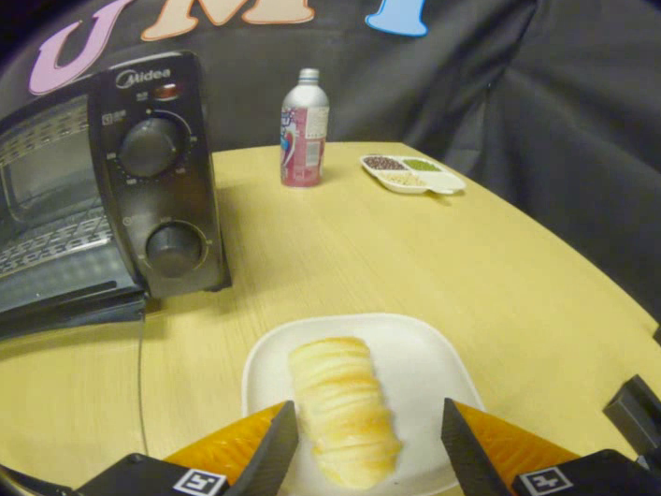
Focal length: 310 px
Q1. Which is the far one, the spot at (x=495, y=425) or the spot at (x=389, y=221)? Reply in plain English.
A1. The spot at (x=389, y=221) is the more distant one.

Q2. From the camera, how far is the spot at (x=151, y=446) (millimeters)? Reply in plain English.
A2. The spot at (x=151, y=446) sits about 124 mm away.

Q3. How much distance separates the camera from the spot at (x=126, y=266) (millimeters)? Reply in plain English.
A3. Maybe 184 mm.

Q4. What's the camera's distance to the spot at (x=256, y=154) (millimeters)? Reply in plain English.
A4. 582 mm, roughly.

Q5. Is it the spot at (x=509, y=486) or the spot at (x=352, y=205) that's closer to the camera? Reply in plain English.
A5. That would be the spot at (x=509, y=486).

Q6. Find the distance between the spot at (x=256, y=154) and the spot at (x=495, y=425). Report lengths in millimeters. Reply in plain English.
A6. It's about 615 mm.

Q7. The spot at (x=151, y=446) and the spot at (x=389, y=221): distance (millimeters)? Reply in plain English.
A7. 341 mm

